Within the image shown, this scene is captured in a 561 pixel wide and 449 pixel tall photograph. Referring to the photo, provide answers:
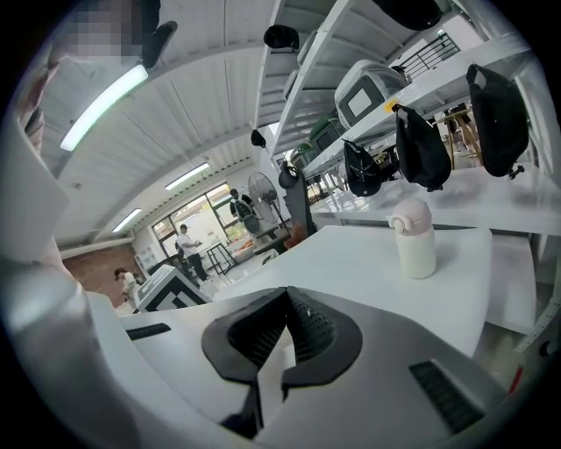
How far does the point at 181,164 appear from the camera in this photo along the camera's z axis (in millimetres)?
2343

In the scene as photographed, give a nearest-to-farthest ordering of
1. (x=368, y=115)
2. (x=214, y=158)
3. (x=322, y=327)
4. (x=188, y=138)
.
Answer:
1. (x=322, y=327)
2. (x=368, y=115)
3. (x=188, y=138)
4. (x=214, y=158)

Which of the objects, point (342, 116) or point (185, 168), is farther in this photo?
point (185, 168)

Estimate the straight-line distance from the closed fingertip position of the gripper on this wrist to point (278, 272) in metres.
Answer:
0.394

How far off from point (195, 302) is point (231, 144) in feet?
12.755

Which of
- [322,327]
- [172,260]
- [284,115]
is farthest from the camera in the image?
[172,260]

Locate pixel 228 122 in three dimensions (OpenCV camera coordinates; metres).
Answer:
(-1.185, -2.102, 2.226)

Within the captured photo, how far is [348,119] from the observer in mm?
507

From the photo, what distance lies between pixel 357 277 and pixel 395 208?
173mm

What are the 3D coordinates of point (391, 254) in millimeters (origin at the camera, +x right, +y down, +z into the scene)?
(253, 74, 264)

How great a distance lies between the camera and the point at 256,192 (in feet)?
6.172

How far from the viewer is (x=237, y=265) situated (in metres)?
3.247

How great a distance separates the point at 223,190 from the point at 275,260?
3.927m

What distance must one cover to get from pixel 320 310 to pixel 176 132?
3033mm

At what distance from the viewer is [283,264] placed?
1.700 ft

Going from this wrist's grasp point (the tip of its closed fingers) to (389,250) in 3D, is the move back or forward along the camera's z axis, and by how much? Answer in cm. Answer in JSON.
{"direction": "forward", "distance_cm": 17.4}

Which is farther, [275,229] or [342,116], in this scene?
[275,229]

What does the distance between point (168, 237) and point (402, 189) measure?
5547 millimetres

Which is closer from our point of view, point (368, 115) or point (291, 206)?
point (368, 115)

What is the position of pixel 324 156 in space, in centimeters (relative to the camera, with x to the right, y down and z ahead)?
(22.3, -38.2, 69.1)

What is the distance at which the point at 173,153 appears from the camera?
205.9 centimetres

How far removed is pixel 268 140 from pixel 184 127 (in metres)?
3.571

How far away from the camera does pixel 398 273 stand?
0.208 metres

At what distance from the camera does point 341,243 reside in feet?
1.482

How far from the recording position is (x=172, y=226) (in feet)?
11.714

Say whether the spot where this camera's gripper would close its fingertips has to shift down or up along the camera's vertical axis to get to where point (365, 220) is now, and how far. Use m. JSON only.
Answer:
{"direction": "up", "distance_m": 0.071}

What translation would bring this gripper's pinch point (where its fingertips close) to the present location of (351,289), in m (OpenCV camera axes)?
(0.144, 0.086, 0.139)
